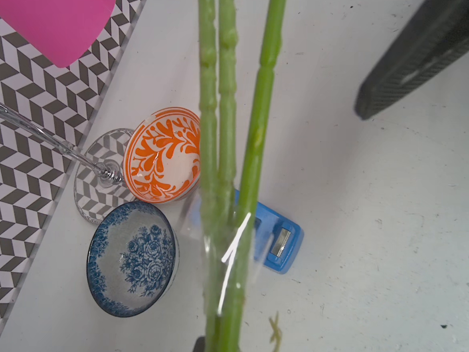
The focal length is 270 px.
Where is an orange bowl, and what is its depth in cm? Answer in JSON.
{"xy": [162, 160], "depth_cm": 35.7}
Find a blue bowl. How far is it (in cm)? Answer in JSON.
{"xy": [133, 247], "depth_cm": 34.2}
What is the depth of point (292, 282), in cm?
27.8
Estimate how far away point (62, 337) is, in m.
0.373
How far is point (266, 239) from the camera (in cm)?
27.4
